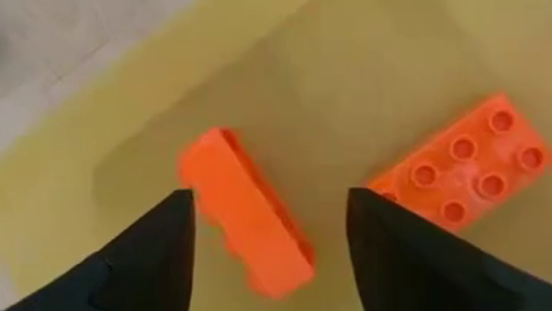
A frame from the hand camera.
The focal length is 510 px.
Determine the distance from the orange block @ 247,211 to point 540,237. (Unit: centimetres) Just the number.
11.6
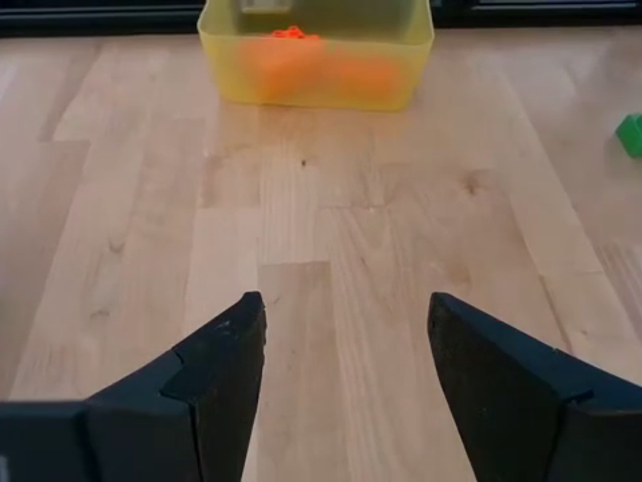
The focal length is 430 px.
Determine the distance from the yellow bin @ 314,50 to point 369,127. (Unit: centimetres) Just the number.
7.8
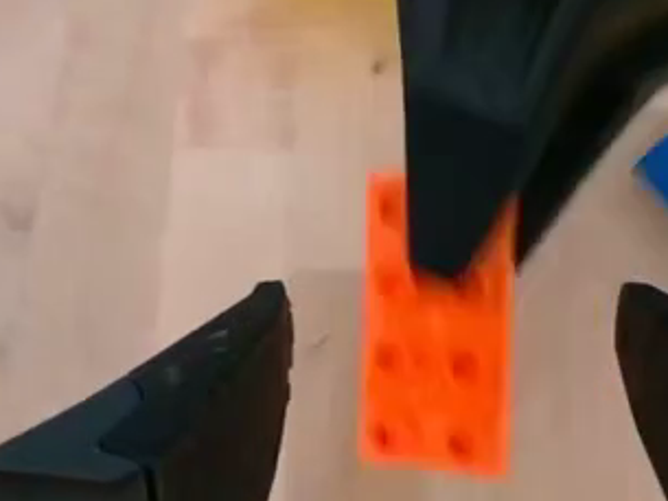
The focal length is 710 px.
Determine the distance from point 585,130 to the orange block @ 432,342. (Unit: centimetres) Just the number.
6.1
